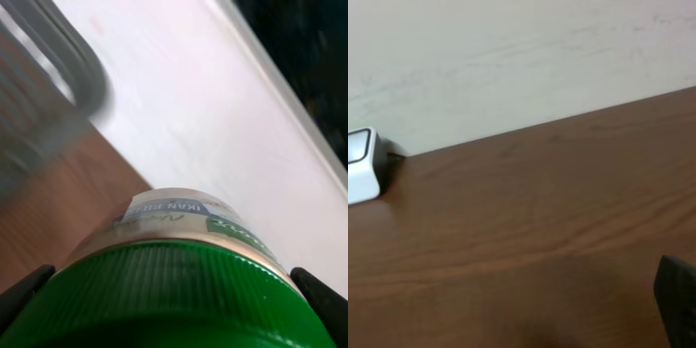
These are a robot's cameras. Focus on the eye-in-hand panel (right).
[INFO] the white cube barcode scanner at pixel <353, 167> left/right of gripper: left
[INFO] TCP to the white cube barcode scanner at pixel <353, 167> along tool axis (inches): 14.5
